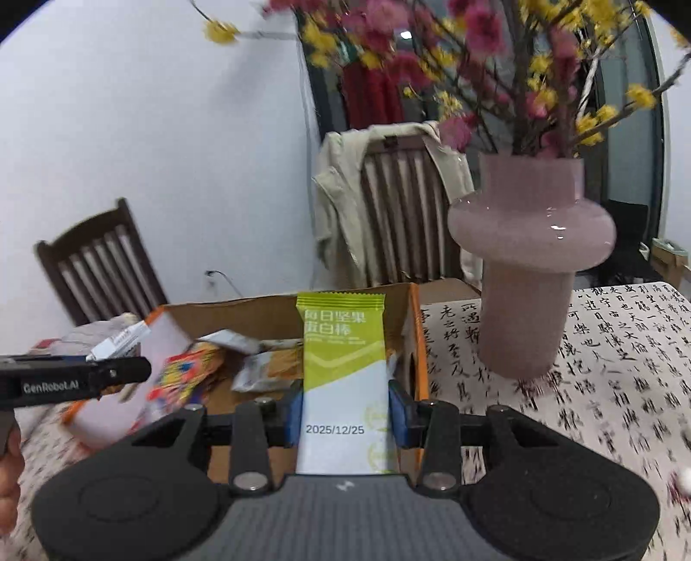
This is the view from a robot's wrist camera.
Do you think the point at (239, 160) or the point at (477, 262) is closer to the camera? Return JSON.
=> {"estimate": "point at (477, 262)"}
How far is the point at (237, 246) from where the picture was taken? (Unit: m) Return JSON.
=> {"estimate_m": 1.63}
Less than 2 m from the camera: is that where the point at (196, 244) is? Return JSON.
=> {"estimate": true}
Next, the distance between the point at (237, 246) and the point at (239, 160). (Unit: m) Return JSON.
=> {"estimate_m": 0.46}
the depth at the point at (279, 287)? (Unit: m) Return JSON.
=> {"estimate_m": 1.78}
At what distance from the camera does the point at (299, 120) appear? (Unit: m) Return JSON.
=> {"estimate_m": 1.36}
Find the depth of the point at (483, 323). (Unit: m) Return JSON.
=> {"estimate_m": 0.28}
Report the point-to-point distance between the point at (299, 120) and the point at (477, 262). (Unit: m) Return JSON.
=> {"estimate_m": 1.07}
